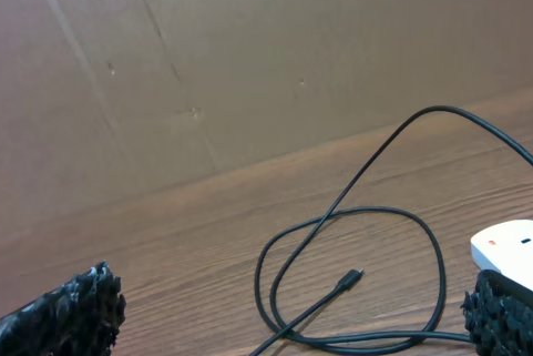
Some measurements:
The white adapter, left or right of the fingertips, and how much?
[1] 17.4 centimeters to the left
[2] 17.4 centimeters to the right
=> [2]
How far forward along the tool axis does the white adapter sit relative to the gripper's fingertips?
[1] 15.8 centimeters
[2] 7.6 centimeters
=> [1]
